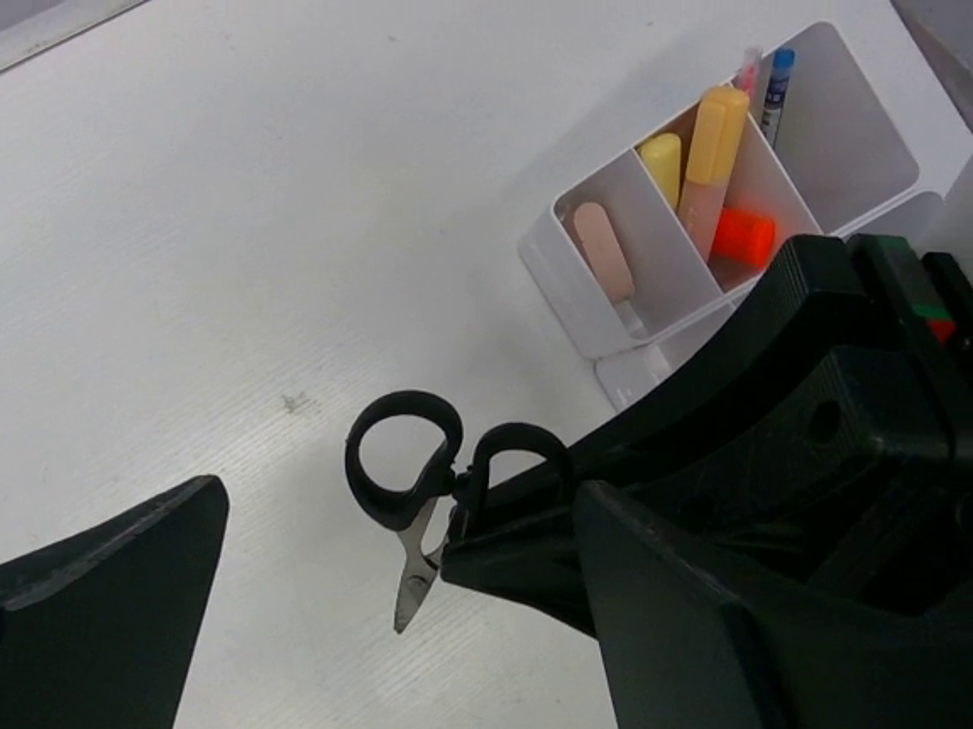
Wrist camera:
If you were moving the orange-capped highlighter located at x=723, y=109 instead, would you move it right or left, as the camera sees it, to put it dead centre?
Left

Counting pixel rows from the top of the image, which of the orange-capped highlighter located at x=723, y=109 or the pink eraser located at x=588, y=224 has the higher row index?
The pink eraser

